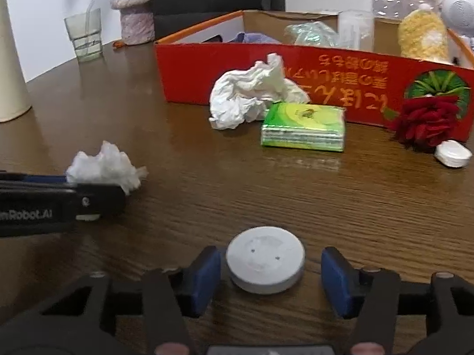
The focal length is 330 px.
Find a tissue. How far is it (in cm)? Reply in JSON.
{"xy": [242, 95], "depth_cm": 28.0}
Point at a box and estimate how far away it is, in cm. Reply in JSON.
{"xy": [361, 82], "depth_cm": 27.2}
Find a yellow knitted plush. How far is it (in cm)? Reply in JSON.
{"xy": [421, 33], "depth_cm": 29.7}
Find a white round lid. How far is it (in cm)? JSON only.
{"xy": [266, 257], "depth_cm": 16.6}
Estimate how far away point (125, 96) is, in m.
0.394
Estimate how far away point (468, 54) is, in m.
0.282
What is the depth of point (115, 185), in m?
0.192
